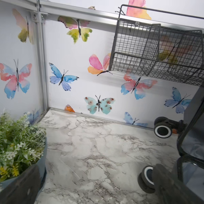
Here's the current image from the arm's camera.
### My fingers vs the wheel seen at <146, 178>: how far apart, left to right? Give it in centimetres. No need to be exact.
right by 14

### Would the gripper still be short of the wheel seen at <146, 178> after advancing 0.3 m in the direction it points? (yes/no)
No

